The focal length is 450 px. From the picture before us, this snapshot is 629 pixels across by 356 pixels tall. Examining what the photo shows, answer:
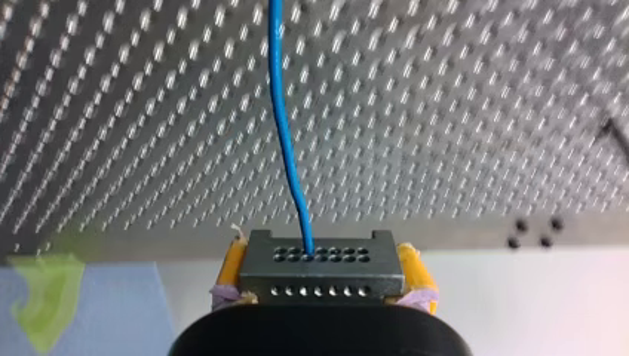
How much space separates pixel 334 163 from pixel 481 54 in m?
0.122

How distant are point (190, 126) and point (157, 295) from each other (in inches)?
16.64

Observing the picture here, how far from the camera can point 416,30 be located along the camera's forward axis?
0.786 ft

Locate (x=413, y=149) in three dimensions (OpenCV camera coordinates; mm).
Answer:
(68, -29, 312)

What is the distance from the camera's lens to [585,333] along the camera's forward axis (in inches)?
31.44

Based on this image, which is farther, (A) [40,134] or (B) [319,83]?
(A) [40,134]

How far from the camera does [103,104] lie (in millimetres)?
281

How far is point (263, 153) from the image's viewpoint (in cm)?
31.6

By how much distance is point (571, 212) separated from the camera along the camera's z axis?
37.0 centimetres

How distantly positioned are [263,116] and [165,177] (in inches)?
3.96

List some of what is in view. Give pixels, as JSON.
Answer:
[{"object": "connector", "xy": [319, 257]}]

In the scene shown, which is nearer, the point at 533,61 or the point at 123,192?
the point at 533,61

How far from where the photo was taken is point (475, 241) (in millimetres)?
406

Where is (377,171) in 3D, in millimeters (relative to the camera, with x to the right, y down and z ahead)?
(45, -14, 330)

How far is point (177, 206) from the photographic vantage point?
36.6 centimetres

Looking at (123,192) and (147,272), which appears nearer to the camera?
(123,192)

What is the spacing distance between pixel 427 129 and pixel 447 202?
0.086 metres

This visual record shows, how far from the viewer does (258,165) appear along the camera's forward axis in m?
0.326
